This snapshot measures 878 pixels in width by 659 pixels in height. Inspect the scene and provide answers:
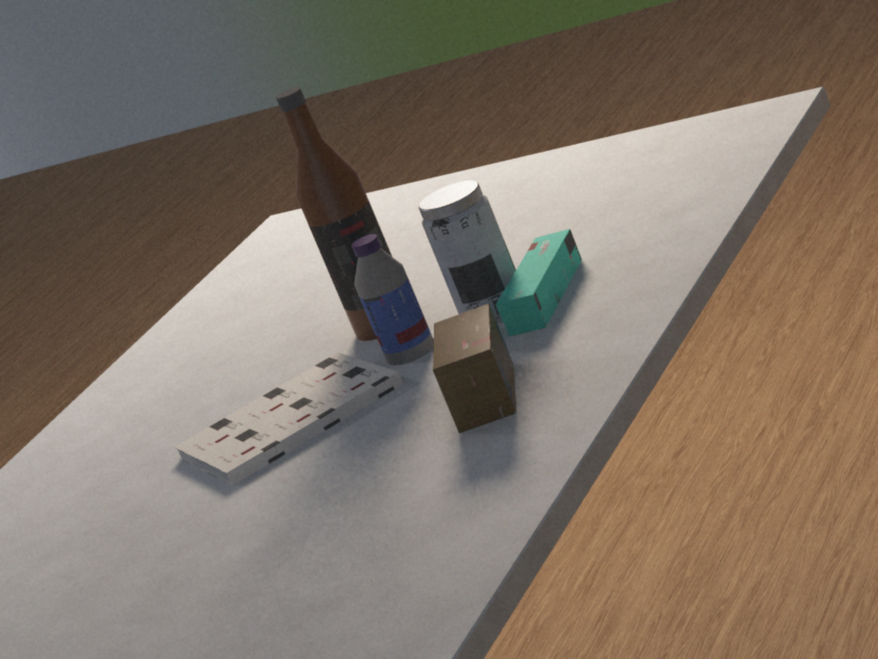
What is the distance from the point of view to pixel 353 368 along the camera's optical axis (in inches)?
94.25

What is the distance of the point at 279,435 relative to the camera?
7.521ft

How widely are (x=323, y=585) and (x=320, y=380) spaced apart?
18.98 inches

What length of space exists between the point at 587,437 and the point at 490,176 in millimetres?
953

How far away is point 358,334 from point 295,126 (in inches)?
10.12

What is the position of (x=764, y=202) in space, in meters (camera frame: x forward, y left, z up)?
(2.491, -0.377, 0.147)

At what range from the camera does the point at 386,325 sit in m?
2.38

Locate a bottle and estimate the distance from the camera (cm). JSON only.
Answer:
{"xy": [331, 206], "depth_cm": 244.3}

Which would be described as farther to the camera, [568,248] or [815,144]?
[815,144]

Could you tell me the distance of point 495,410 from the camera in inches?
84.40

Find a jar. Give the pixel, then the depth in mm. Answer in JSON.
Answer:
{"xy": [467, 245], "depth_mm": 2374}

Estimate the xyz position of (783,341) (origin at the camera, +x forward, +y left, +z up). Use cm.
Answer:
(419.9, -67.2, -2.4)

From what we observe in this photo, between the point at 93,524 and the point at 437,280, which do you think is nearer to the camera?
the point at 93,524

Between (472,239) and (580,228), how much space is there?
253mm

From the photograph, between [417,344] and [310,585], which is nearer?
[310,585]

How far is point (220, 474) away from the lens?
2.28 meters

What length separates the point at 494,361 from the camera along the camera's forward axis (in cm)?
212.5

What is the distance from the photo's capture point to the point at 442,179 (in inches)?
118.18

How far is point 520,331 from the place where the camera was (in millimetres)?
2340
